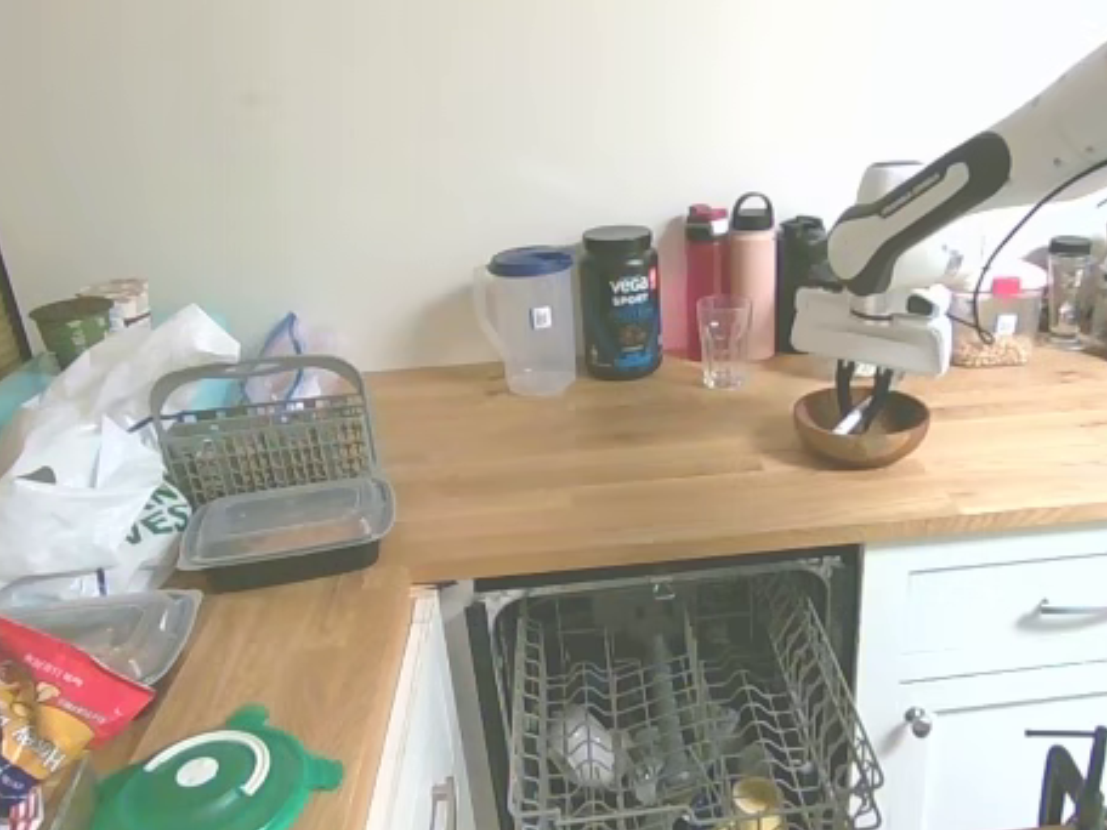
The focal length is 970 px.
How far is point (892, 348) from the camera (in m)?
1.209
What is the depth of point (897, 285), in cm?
105.4
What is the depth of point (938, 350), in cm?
118.1
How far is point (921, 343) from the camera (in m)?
1.193
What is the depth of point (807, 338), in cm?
125.4
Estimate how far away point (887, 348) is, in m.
1.212
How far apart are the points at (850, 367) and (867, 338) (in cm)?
4.9
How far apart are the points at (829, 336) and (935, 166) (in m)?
0.330
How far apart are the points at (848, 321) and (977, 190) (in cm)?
33.3
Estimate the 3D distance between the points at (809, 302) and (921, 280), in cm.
19.5
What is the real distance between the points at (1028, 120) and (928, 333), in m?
0.345
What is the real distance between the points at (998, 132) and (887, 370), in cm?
39.1
